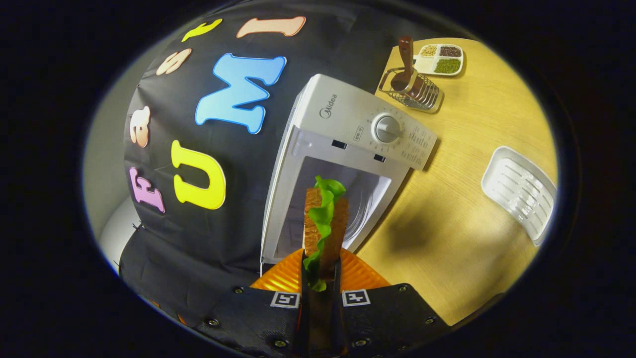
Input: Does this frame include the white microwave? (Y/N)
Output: Y.
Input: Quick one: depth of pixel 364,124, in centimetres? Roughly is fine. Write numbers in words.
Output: Seventeen centimetres.
